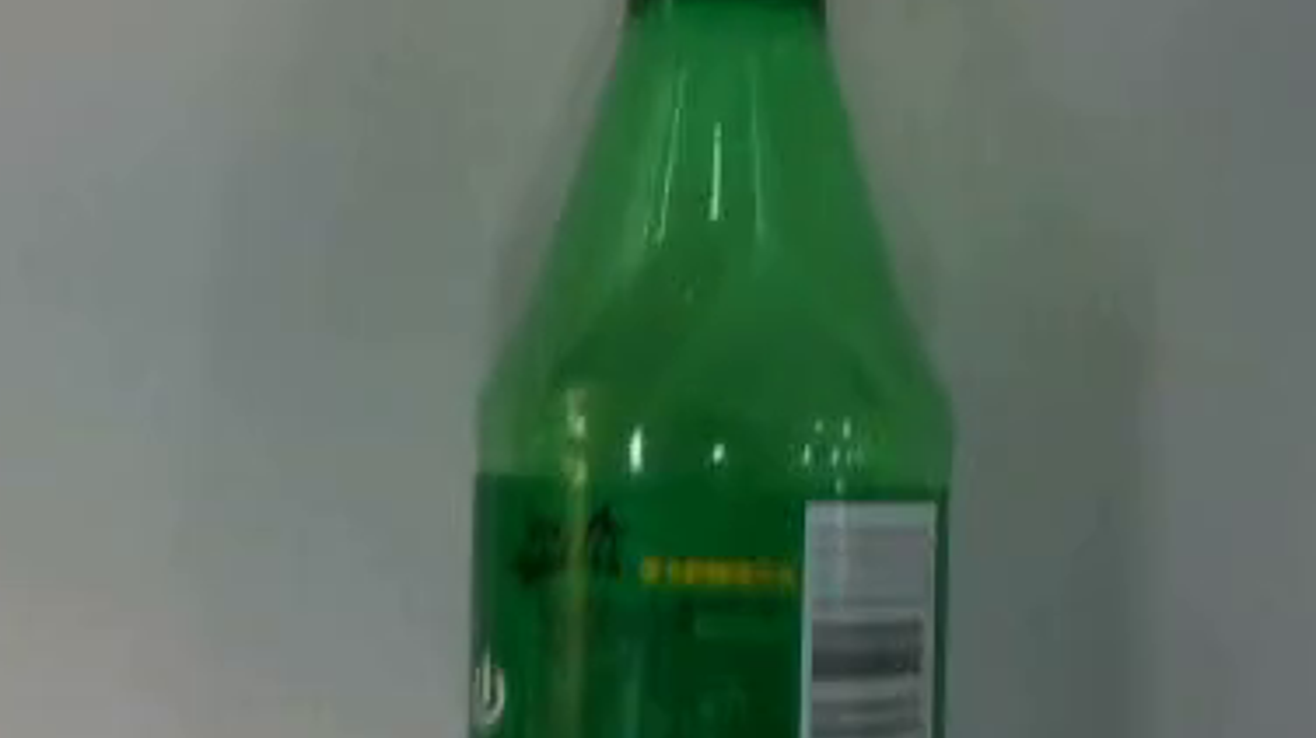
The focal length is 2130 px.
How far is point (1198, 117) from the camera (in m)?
0.315
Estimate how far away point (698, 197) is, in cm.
27.6
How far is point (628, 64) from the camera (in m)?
0.289
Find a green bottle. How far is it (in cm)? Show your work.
Pixel: (708, 515)
Edge pixels: (482, 484), (947, 495)
Size in the image = √((947 − 482)² + (495 − 484)²) = 465 px
Real size ≈ 6.0 cm
Distance from the camera = focal length × real size ÷ size in the image = 2130 × 6.0 ÷ 465 = 27.5 cm
